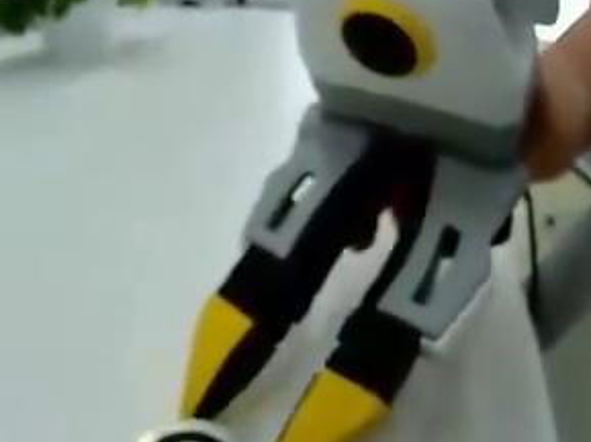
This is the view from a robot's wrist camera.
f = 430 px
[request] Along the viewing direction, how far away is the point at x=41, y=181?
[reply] Its depth is about 28.1 centimetres.
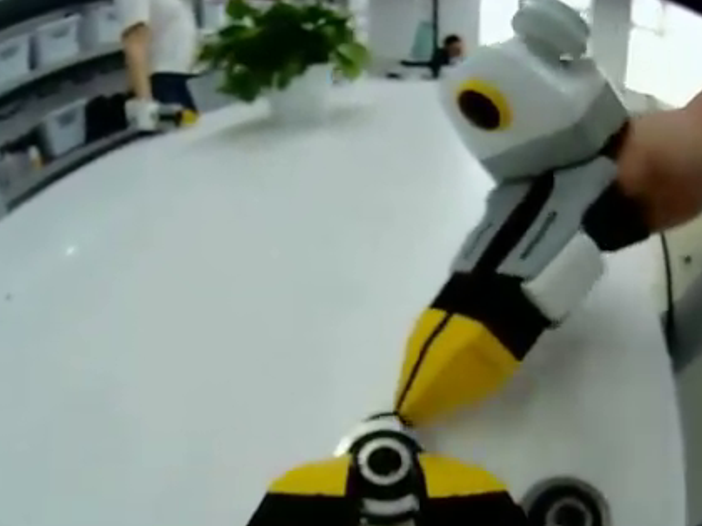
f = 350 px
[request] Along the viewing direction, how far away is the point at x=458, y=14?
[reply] Its depth is about 384.9 centimetres.
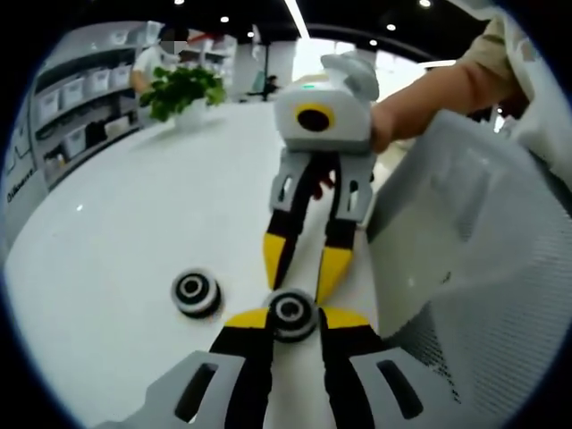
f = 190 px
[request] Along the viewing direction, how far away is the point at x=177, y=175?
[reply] Its depth is about 31.9 centimetres.
